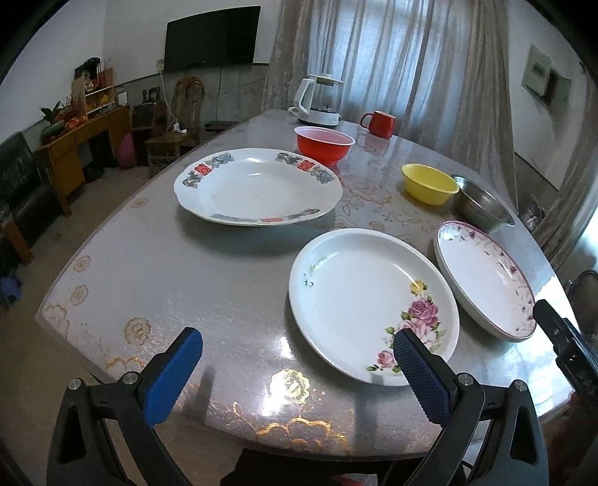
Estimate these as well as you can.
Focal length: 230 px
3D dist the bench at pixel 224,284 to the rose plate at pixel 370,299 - 12.7 centimeters
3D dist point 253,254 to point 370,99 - 184.8 centimeters
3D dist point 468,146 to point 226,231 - 197.7 centimeters
